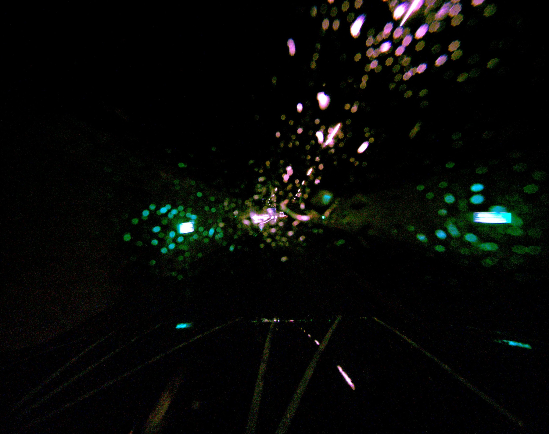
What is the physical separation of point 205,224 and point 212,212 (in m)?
1.09

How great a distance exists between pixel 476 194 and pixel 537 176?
4.98ft

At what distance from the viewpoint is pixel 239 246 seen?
1137 cm

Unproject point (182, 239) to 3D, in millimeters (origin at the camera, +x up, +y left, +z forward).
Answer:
(-631, 2852, 5872)

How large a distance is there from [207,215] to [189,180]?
2.05 meters

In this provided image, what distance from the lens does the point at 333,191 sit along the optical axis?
80.4 feet

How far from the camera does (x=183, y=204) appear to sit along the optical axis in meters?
6.04

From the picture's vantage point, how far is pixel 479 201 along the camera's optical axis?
20.3 feet

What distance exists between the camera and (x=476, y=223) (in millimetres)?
6299

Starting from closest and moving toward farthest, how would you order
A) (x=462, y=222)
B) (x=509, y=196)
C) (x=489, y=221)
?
1. (x=509, y=196)
2. (x=489, y=221)
3. (x=462, y=222)

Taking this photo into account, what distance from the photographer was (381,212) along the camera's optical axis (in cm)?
1238

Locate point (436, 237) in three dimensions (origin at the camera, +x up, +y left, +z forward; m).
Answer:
(-0.76, -6.62, 7.95)

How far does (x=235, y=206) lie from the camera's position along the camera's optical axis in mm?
13821

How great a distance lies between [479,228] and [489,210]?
63 centimetres

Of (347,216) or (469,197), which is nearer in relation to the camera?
(469,197)

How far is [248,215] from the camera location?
20.4 metres

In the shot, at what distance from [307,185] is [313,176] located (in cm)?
461

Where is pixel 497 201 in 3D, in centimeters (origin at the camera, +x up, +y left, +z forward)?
(52, -654, 568)

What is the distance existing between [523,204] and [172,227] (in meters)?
9.47

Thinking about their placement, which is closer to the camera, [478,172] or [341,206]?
[478,172]

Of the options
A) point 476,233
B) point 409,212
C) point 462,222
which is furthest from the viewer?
point 409,212

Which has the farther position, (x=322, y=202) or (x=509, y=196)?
(x=322, y=202)

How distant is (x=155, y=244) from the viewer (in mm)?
4682
